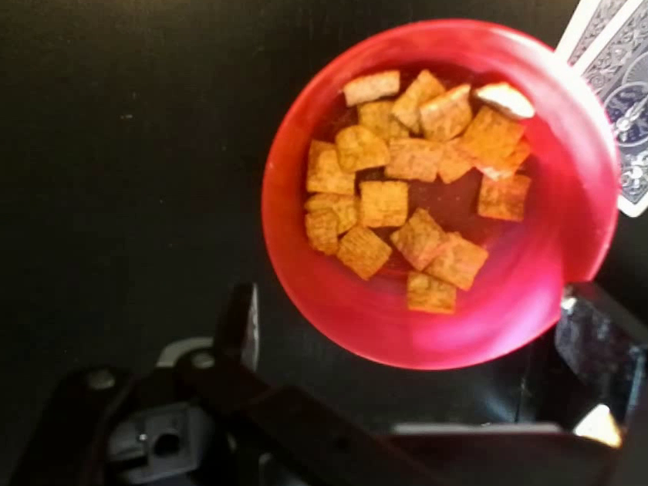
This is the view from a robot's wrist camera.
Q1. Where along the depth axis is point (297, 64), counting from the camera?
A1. 8.7 in

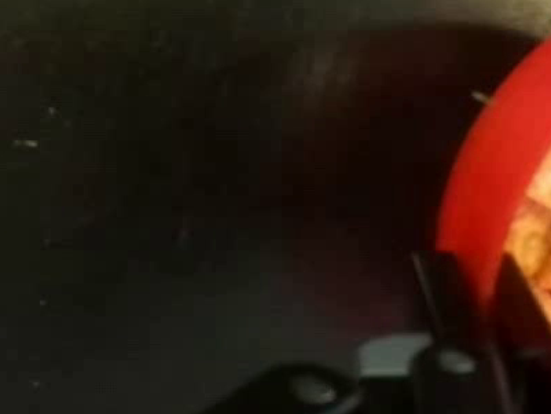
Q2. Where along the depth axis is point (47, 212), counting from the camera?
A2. 9.0 in

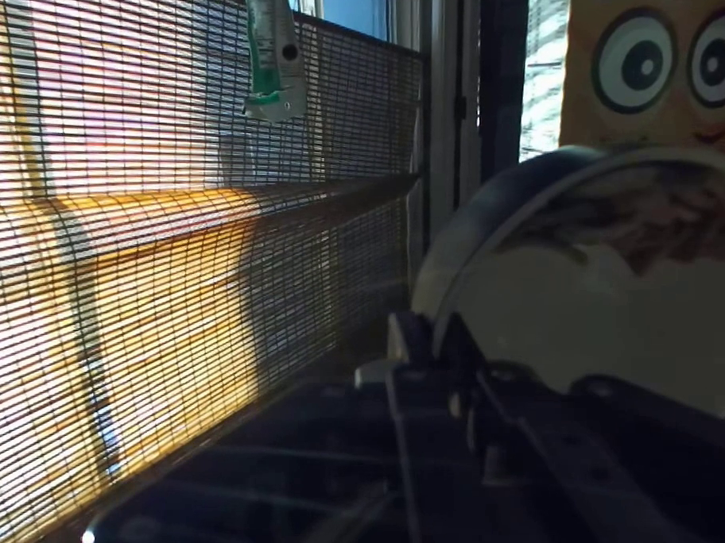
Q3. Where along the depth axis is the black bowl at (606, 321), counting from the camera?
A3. 8.5 in

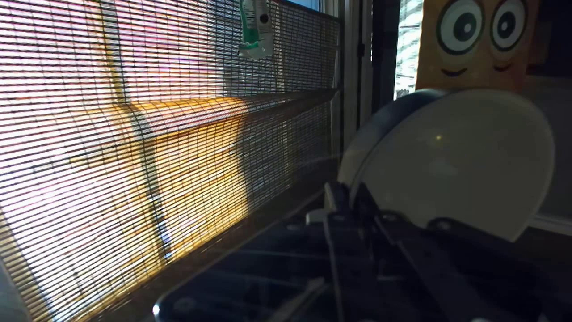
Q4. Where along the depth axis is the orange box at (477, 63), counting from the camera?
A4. 16.7 in

